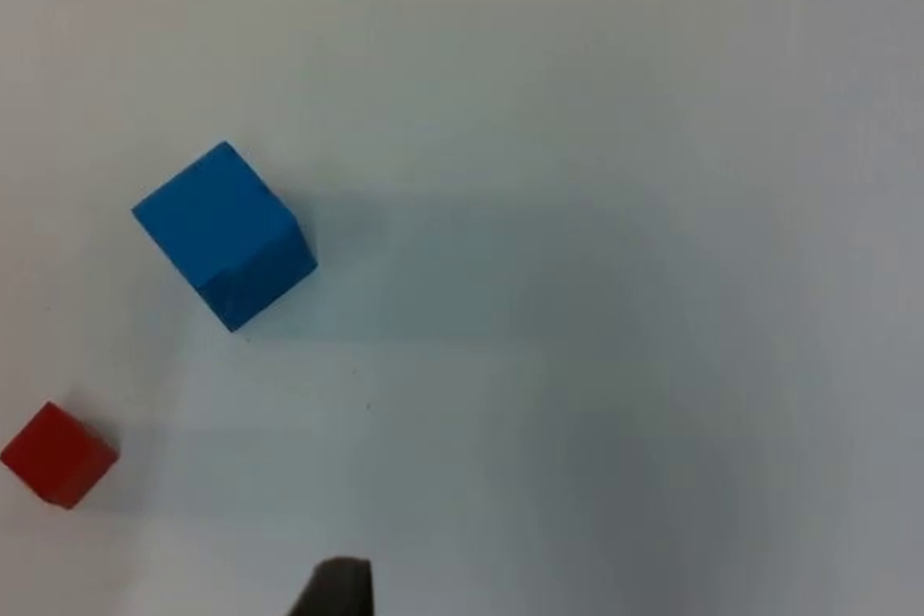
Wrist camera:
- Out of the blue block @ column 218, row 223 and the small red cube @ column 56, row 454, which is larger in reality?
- the blue block
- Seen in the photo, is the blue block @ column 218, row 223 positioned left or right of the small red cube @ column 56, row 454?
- right
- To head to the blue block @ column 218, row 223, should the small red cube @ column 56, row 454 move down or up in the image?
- up
